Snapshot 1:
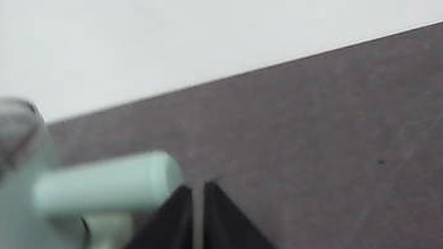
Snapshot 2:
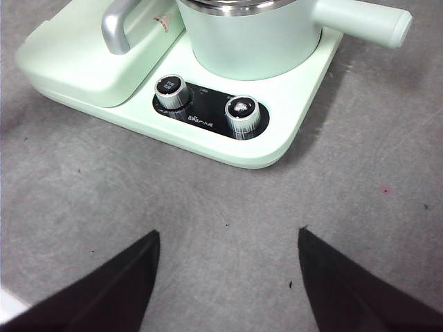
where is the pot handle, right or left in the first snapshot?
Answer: Left
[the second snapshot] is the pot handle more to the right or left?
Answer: Right
